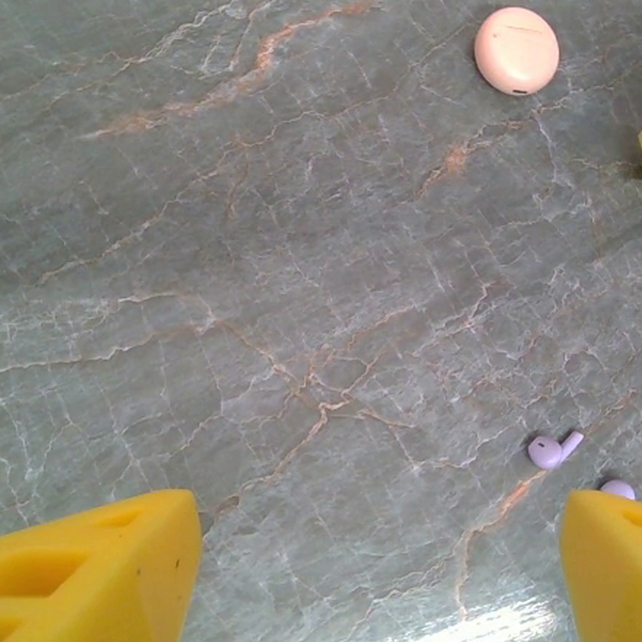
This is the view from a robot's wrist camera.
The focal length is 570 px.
- Compute the depth of the pink case located at (517,50) in camera coordinates. Tell me briefly.
- It's about 12.3 in away.
- For the pink case located at (517,50), is its width over 1.3 in?
- Yes.
